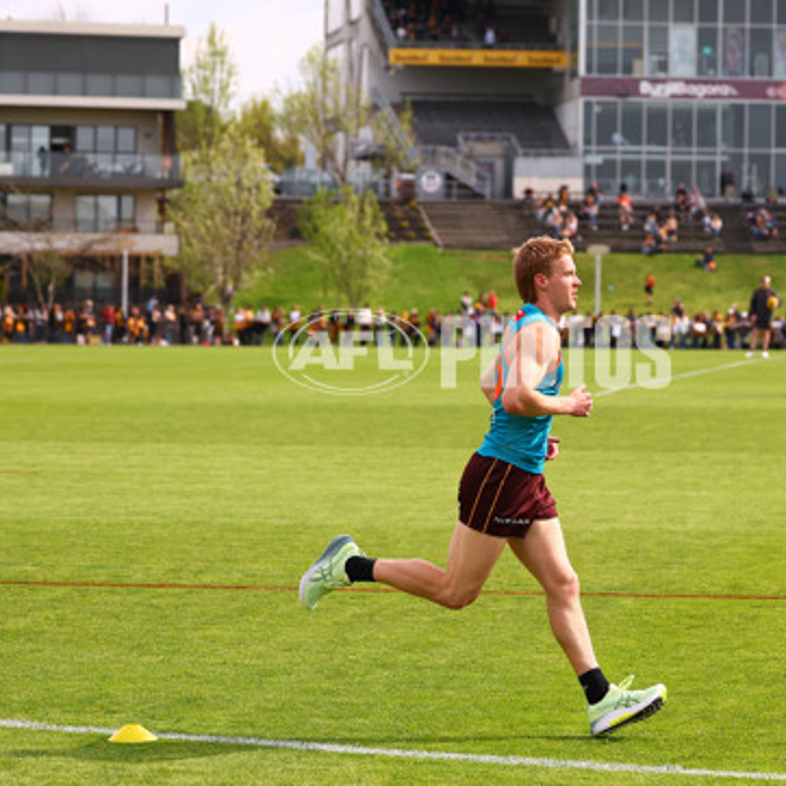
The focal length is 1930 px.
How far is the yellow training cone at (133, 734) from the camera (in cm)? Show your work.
Opposite edges: (109, 736), (158, 736)
Physical size ≈ 18.9 cm
Size in the image = 158 − 109 = 49 px
Depth = focal length × physical size ÷ size in the image = 1930 × 18.9 ÷ 49 = 744.4 cm
